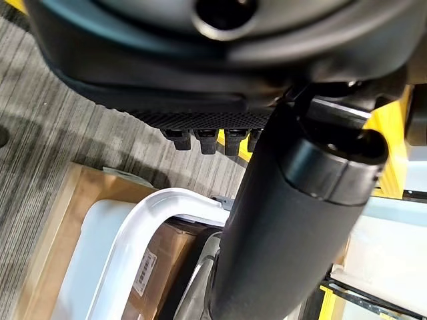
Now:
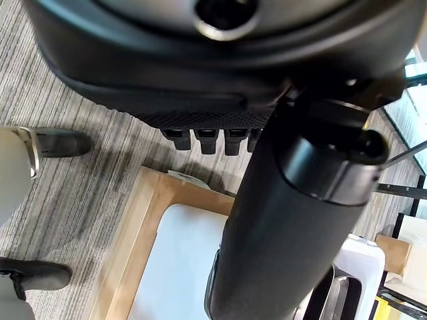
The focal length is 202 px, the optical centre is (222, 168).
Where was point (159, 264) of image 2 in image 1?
[81, 262]
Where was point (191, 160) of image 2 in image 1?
[132, 157]
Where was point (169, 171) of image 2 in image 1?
[104, 168]
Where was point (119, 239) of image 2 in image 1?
[44, 241]
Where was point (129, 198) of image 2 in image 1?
[56, 197]
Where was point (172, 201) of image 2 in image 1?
[99, 196]
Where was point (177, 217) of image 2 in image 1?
[102, 211]
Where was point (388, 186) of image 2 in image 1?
hidden
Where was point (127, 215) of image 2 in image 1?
[53, 215]
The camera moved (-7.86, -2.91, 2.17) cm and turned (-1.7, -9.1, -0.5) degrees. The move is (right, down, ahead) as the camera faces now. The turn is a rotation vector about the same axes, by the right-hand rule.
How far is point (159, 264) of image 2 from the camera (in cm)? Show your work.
Same point in image 1: (81, 262)
Lens distortion: small
Corrected for the turn = (81, 262) rotated by (1.7, 9.1, 0.5) degrees = (125, 246)
Disparity in x = 125 - 159 = -34 px
Pixels from centre = 125 - 222 = -97 px
Depth = (focal length × move right - pixels from centre × move ahead) / disparity = (202 × (-7.86) - (-97) × 2.17) / (-34) = (-1587.72 - (-210.49)) / (-34) = -1377.23 / (-34) = 40.5 cm
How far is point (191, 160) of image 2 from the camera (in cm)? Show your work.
Same point in image 1: (132, 157)
Lens distortion: small
Corrected for the turn = (132, 157) rotated by (1.7, 9.1, 0.5) degrees = (168, 151)
Disparity in x = 168 - 191 = -23 px
Pixels from centre = 168 - 222 = -54 px
Depth = (focal length × move right - pixels from centre × move ahead) / disparity = (202 × (-7.86) - (-54) × 2.17) / (-23) = (-1587.72 - (-117.18)) / (-23) = -1470.54 / (-23) = 63.9 cm
